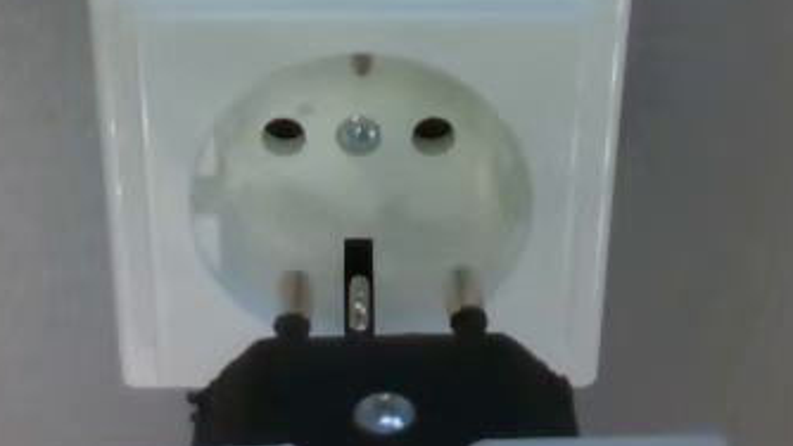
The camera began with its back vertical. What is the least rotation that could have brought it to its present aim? 59 deg
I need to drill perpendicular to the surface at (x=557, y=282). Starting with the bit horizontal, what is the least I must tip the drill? 87 deg
